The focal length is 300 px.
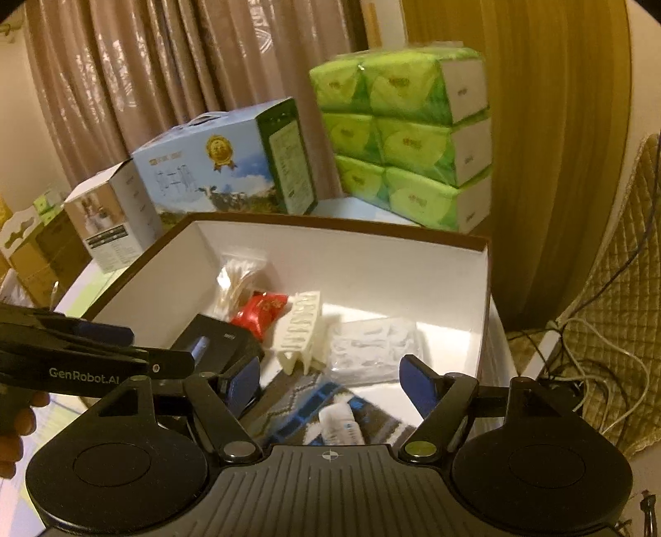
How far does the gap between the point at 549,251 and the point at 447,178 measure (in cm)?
44.2

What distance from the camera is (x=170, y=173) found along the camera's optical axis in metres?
0.435

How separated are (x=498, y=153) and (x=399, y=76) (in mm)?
278

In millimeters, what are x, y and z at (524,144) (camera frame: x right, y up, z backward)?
(355, 260, -439)

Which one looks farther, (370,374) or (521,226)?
(521,226)

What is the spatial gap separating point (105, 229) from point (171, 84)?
971mm

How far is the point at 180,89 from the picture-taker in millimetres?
1035

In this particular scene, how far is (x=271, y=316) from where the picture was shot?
349mm

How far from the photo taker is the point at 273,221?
0.305m

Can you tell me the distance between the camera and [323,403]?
0.803ft

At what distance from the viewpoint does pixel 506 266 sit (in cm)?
62.7

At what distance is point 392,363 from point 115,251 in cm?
55.1

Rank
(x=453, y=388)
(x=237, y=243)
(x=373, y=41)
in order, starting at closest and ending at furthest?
(x=453, y=388) → (x=237, y=243) → (x=373, y=41)

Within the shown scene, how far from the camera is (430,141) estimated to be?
330 millimetres

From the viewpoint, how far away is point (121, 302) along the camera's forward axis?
285 mm

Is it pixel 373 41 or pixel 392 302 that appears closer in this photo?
pixel 392 302

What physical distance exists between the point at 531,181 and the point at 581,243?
0.245 metres

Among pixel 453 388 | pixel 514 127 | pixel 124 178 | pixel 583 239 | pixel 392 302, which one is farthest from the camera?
pixel 583 239

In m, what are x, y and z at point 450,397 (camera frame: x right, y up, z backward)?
(0.034, -0.031, -0.079)

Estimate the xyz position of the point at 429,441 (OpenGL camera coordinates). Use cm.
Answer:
(2.2, -3.4, -6.1)

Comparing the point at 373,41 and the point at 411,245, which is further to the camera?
the point at 373,41

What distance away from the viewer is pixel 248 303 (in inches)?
13.61

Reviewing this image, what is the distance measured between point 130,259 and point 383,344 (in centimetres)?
51.6
